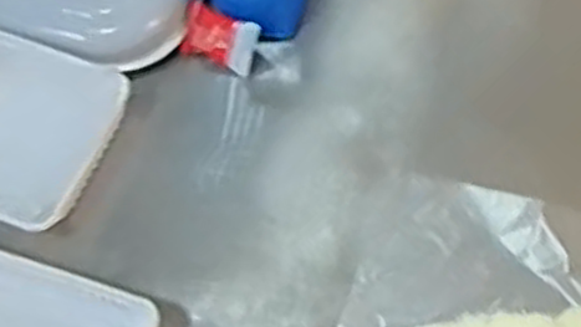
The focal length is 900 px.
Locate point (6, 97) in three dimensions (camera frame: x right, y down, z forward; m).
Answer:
(-0.209, -0.050, 0.720)

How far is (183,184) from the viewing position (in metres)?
0.689

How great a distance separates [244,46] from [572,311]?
30.9 centimetres

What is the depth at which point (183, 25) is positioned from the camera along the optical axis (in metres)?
0.711

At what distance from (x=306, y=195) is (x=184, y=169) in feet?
0.318

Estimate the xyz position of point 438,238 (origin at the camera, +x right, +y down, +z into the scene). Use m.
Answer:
(0.103, 0.052, 0.622)

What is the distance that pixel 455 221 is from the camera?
2.044ft

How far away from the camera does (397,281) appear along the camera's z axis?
61.8 cm

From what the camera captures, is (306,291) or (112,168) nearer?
(306,291)

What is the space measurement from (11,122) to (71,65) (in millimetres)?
62

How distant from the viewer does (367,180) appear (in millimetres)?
647

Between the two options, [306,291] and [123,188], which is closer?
[306,291]

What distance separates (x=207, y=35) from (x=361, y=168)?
6.36 inches

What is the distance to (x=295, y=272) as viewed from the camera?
0.639m

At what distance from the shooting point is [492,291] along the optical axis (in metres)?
0.606

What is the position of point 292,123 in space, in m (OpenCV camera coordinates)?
(0.003, -0.030, 0.688)

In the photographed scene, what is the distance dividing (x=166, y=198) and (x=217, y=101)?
82 millimetres

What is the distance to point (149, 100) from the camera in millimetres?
714

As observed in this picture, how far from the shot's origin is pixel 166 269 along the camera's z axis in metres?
0.664
